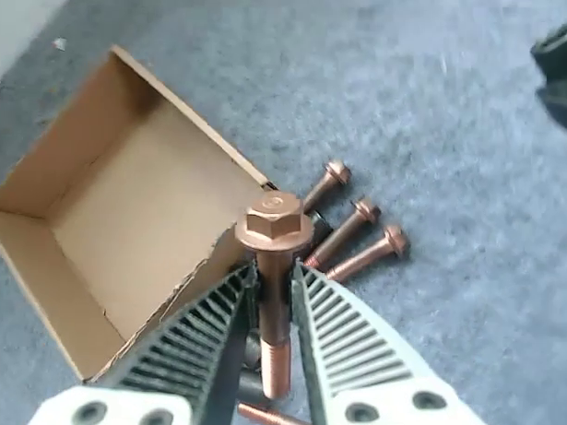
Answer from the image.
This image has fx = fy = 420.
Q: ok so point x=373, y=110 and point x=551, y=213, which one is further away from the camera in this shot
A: point x=373, y=110
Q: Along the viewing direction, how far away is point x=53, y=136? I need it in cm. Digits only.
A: 28.4
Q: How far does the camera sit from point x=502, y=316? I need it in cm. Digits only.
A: 21.8
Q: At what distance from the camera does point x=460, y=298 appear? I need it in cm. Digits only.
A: 22.6
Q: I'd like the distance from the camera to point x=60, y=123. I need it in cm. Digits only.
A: 28.1
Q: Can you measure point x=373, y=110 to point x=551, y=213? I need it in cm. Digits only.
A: 11.5
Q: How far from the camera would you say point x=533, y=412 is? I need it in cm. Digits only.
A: 20.5
